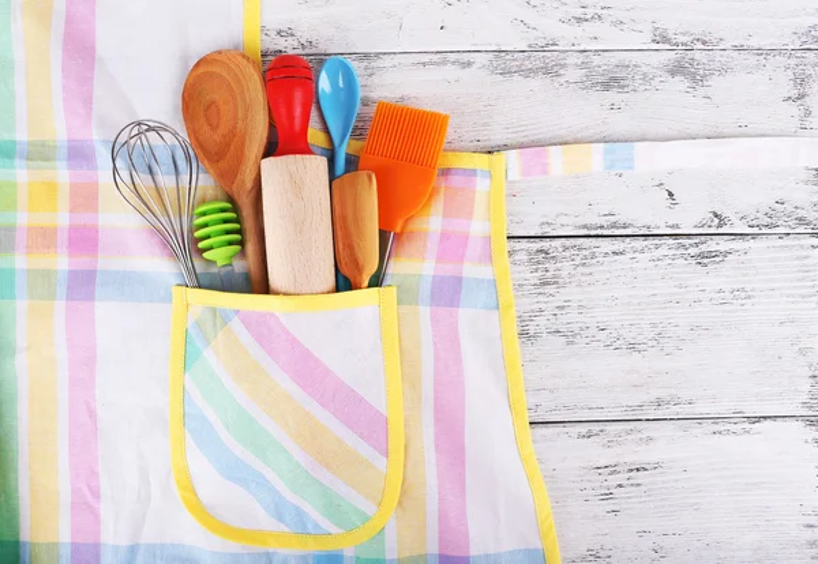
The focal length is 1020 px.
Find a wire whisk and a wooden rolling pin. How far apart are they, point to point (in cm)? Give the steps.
Wire whisk: at (160, 184), depth ≈ 72.9 cm
Wooden rolling pin: at (295, 188), depth ≈ 69.0 cm
Gap across the image ≈ 10.1 cm
Depth gap = 72.9 - 69.0 = 3.9 cm
Total distance = √(gap across the image² + depth gap²) = √(10.1² + 3.9²) = 10.8 cm
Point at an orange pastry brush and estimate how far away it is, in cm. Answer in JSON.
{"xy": [402, 164], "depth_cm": 72.5}
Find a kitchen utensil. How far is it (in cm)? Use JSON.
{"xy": [231, 141], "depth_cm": 71.4}
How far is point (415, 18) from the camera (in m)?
0.754
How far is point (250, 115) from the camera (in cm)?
71.6
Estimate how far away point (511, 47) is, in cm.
75.7
